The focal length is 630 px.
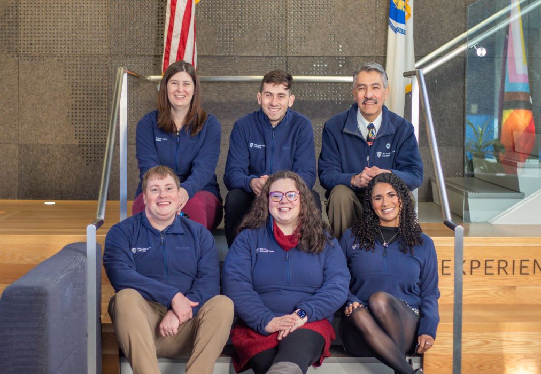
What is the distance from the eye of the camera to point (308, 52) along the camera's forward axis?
4.75m

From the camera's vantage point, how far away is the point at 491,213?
370 centimetres

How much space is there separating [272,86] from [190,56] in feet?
4.86

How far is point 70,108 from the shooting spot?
15.8 ft

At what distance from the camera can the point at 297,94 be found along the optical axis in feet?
15.8

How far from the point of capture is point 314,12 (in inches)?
186

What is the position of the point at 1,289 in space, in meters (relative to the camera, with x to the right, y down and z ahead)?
(-1.37, 0.53, 3.20)

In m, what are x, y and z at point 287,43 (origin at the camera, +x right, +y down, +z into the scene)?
(0.13, -1.09, 4.75)

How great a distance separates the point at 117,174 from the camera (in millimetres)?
4910

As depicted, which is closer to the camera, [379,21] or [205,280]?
[205,280]

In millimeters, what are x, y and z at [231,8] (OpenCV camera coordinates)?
(-297, -1345, 4730)

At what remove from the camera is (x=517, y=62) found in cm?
375

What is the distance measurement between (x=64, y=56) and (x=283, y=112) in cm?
233

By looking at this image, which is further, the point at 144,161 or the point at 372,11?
the point at 372,11

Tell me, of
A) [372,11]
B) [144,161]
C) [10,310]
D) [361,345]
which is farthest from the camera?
[372,11]

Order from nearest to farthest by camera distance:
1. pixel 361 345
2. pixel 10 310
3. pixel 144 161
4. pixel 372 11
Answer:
pixel 10 310, pixel 361 345, pixel 144 161, pixel 372 11

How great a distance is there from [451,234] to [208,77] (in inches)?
79.8

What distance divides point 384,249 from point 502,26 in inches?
73.0

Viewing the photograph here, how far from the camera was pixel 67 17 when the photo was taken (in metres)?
4.74

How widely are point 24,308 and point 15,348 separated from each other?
14 centimetres

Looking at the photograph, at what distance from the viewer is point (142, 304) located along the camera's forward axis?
8.13 feet

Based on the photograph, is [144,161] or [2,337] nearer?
[2,337]

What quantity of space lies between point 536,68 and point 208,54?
2322 millimetres
